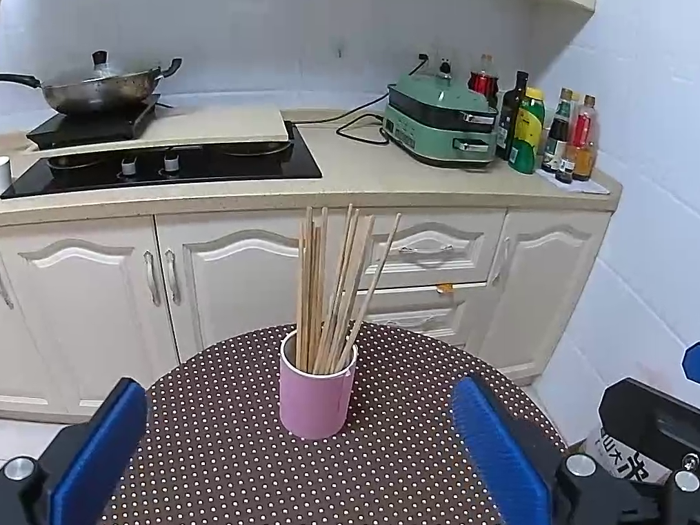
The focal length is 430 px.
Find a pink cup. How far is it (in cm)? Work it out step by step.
Position in the image: (314, 403)
Opposite edges: (279, 381), (351, 393)
Apparent size = √((351 - 279)² + (393 - 381)²) = 73 px
Real size ≈ 7.5 cm
Distance = focal length · real size / apparent size = 430 · 7.5 / 73 = 44.2 cm
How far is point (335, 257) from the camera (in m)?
0.927
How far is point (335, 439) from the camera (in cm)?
45.8
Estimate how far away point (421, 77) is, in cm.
107.3
